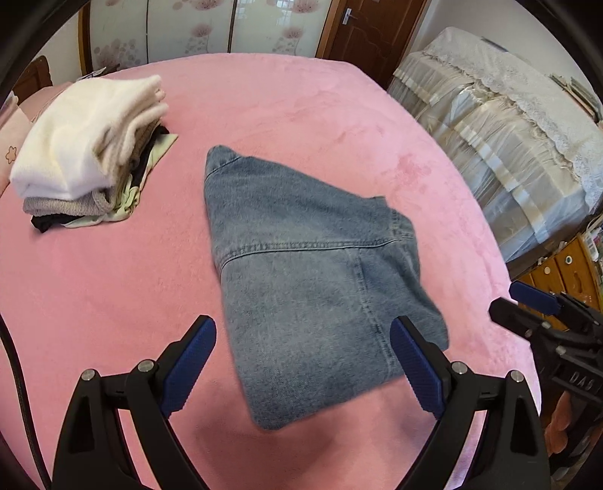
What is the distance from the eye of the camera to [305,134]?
476 mm

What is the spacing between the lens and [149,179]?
0.338 metres

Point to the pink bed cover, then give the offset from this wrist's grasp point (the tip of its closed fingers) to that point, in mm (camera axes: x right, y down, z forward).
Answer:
[301, 112], offset (4, -412, 401)

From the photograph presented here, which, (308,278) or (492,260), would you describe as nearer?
(308,278)

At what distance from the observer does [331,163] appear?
1.426ft

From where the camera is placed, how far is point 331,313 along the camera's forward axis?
0.263 metres

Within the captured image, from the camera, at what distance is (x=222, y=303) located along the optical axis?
266 millimetres

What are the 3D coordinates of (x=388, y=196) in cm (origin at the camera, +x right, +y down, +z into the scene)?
(17.0, -11.3, 41.6)

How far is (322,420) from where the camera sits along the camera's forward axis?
0.709 ft

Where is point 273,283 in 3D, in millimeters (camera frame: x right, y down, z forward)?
(-31, 32, 264)

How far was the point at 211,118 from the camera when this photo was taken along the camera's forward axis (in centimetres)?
46.4

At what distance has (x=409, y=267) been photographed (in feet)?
1.011

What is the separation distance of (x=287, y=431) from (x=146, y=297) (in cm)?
23.5

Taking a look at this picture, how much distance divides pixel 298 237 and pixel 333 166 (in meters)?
0.216

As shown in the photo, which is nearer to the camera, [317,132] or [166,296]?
[166,296]

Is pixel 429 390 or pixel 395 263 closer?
pixel 429 390

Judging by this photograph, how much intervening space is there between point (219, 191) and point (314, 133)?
0.299 metres

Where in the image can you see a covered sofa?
[509, 144]

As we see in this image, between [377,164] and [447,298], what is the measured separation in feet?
1.028
